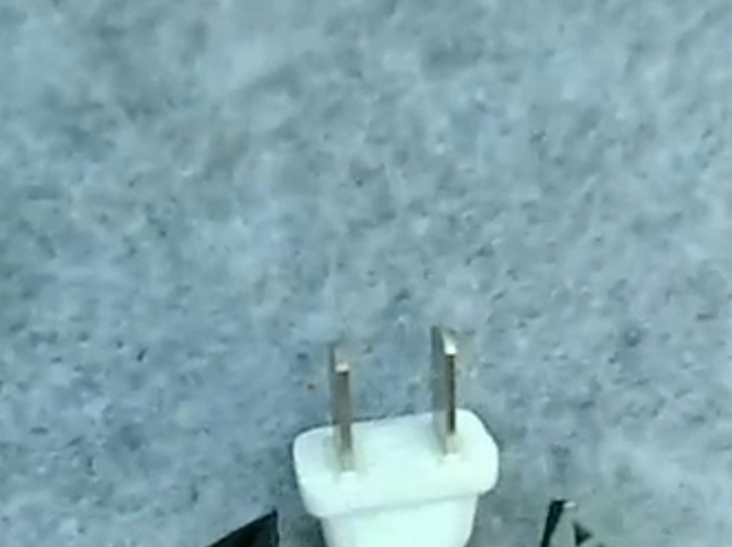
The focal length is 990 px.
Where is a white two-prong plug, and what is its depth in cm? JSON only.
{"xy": [394, 486], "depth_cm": 11.5}
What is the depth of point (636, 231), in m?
0.112
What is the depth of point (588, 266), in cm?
11.4
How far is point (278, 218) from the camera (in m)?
0.106
